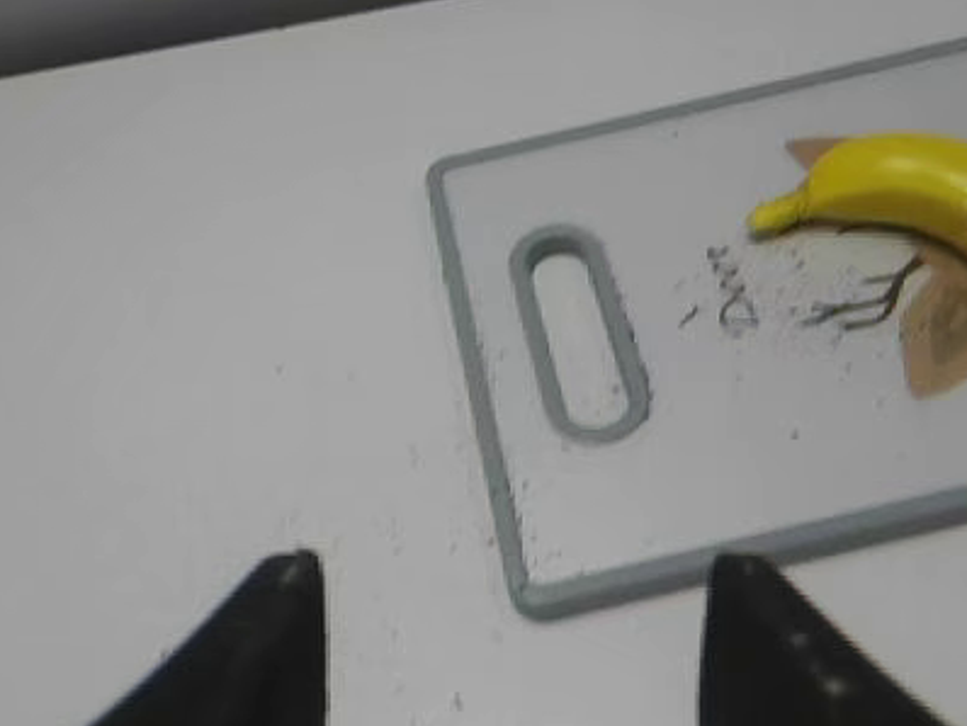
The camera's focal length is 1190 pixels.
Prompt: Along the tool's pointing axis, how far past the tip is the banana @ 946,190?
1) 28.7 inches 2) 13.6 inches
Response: 2

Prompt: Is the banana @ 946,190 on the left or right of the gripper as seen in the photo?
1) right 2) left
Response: 1

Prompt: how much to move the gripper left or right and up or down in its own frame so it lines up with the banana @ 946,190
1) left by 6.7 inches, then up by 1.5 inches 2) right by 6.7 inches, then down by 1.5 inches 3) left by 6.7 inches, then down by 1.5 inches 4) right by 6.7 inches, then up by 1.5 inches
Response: 2

